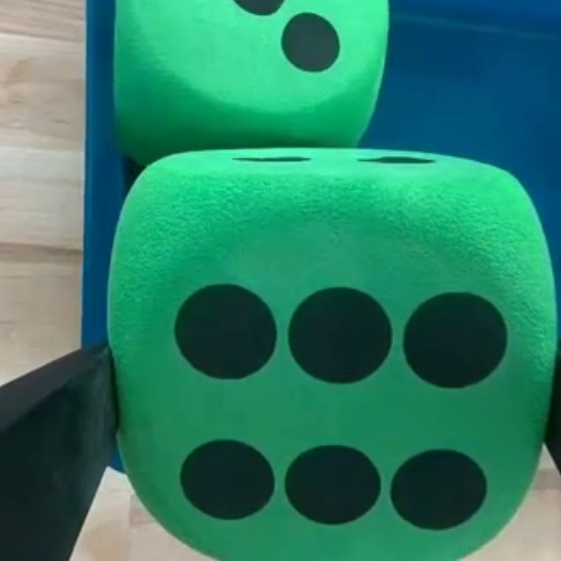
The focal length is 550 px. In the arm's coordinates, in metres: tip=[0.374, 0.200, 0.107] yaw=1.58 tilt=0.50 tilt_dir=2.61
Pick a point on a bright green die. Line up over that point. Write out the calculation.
Bright green die: pixel (334, 381)
Where the gripper would land: (329, 355)
Gap right in the picture ≈ -0.005 m
Gap up in the picture ≈ -0.003 m
Picture right, in the arm's axes = (cos(yaw), sin(yaw)) = (cos(1.58), sin(1.58)) = (-0.009, 1.000)
Picture up, in the arm's axes = (-sin(yaw), cos(yaw)) = (-1.000, -0.009)
Move = gap right * picture right + gap up * picture up = -0.005 * (-0.009, 1.000) + (-0.003) * (-1.000, -0.009) = (0.003, -0.005) m
Target = tip + move = (0.374, 0.200) + (0.003, -0.005) = (0.377, 0.195) m
Length of the move = sqrt(0.003^2 + (-0.005)^2) = 0.006 m
Lined up to begin with (within 0.02 m)? 0.006 < 0.02, so yes
